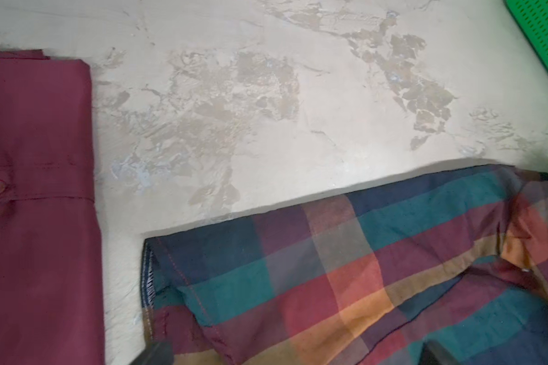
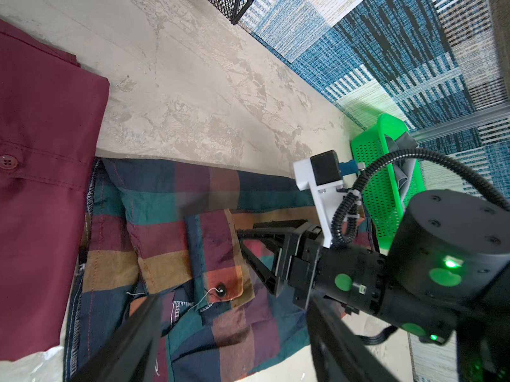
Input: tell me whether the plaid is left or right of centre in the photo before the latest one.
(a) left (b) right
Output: (b)
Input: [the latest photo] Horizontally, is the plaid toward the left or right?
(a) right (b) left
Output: (b)
